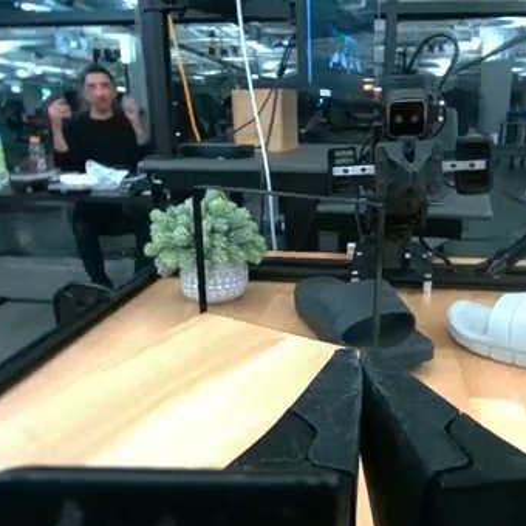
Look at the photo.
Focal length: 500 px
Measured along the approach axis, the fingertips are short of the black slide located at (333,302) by 0.419 m.
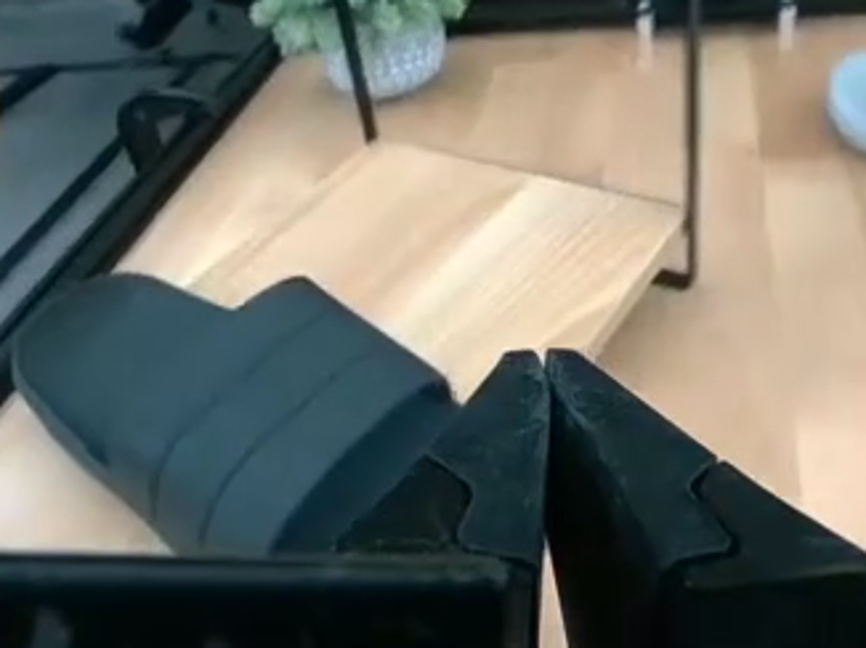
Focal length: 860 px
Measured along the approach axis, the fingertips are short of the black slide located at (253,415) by 0.143 m.
